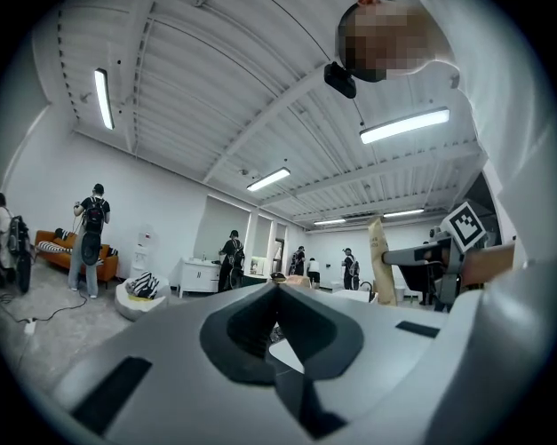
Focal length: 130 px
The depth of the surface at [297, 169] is 2.60 metres.
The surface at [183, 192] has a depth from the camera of 2.81 metres.
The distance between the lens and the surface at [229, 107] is 1.40 metres.
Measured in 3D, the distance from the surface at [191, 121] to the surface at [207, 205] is 2.12 metres.
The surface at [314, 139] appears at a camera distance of 1.83 metres.
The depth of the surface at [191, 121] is 1.55 metres.
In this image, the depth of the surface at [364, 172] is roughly 2.20 metres.
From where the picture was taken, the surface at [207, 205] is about 3.27 metres away.
